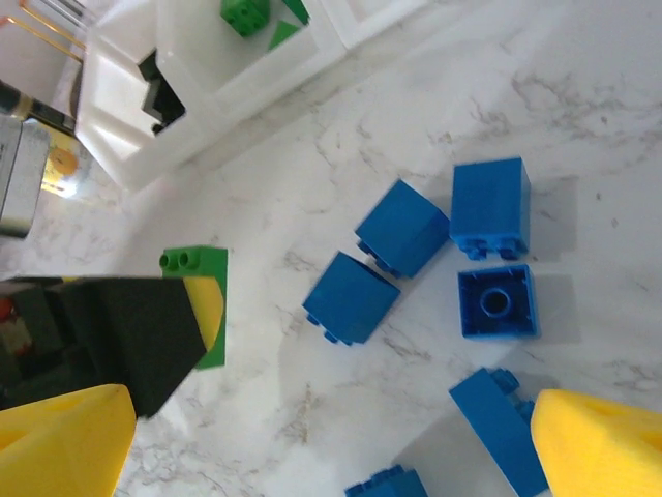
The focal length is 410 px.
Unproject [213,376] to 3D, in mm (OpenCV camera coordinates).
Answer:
(-86, 91, 296)

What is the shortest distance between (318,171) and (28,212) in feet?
0.61

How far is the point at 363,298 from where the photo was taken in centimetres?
21.2

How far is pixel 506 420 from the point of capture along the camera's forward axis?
16.2 cm

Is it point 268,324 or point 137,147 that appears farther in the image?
point 137,147

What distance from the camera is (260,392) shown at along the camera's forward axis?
10.63 inches

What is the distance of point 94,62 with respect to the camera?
393mm

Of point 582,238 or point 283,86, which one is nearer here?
point 582,238

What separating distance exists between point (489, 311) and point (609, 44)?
0.15m

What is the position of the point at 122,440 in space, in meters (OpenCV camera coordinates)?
(-0.046, 0.042, 0.089)

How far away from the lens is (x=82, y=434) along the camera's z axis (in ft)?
0.25

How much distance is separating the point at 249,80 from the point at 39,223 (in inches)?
16.49

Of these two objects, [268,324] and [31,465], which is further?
[268,324]

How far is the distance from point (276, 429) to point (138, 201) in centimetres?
28.6

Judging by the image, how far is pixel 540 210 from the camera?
0.21 meters

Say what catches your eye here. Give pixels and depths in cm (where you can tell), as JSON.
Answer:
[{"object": "tray", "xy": [238, 71]}, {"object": "green brick", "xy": [192, 261], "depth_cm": 21.1}]

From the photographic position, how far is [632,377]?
0.17 metres

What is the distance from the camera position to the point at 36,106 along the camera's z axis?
495mm
